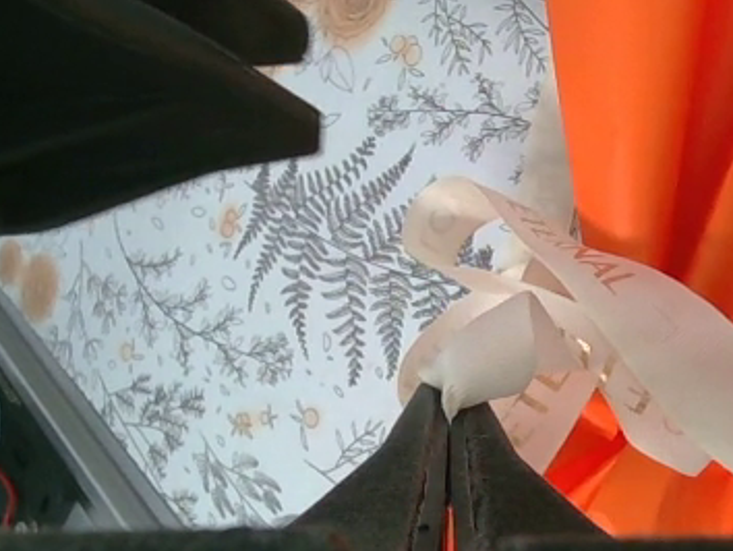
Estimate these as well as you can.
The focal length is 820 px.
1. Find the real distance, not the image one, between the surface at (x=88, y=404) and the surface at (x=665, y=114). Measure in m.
0.360
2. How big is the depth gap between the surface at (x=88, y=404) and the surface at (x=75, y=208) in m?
0.264
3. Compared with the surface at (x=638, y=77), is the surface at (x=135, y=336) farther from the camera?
Yes.
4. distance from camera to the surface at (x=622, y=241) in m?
0.217
